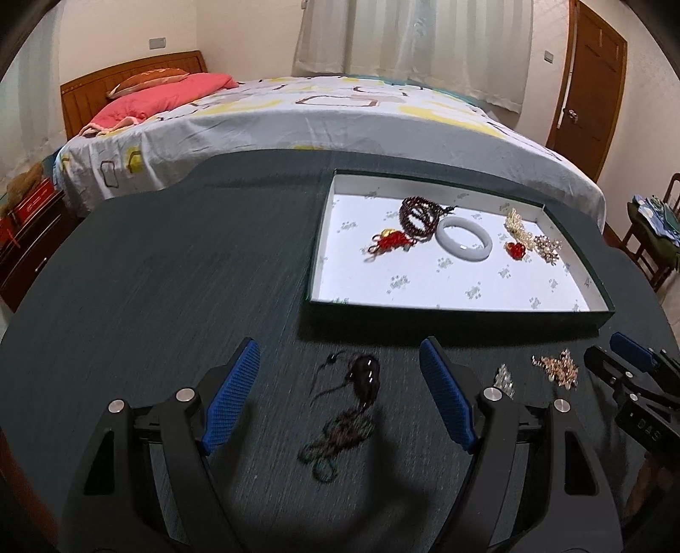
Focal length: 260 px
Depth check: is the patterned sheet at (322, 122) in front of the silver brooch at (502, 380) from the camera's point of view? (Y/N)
N.
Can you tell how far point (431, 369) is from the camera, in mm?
About 100 millimetres.
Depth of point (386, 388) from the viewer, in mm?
About 162 millimetres.
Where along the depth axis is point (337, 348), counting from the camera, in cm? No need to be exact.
About 18 centimetres.
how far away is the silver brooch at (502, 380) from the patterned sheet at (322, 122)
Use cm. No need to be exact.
About 55 centimetres.
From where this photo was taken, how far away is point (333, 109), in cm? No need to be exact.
About 49 centimetres.
